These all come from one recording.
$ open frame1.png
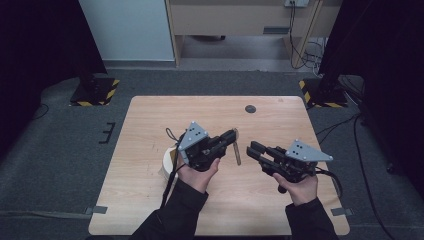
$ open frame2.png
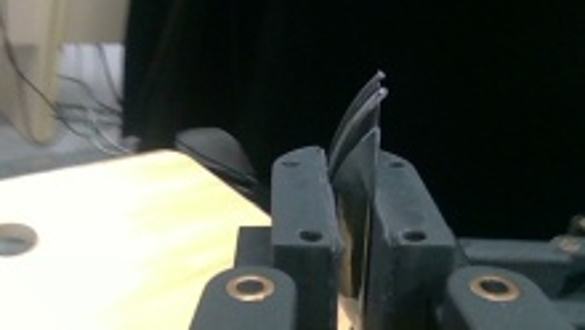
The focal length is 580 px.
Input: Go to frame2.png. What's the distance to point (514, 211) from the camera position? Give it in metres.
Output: 1.17m
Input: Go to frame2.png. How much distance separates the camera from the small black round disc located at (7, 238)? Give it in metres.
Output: 0.48m
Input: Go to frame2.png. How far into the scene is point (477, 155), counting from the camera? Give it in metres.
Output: 1.20m
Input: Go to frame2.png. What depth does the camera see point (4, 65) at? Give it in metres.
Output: 1.70m
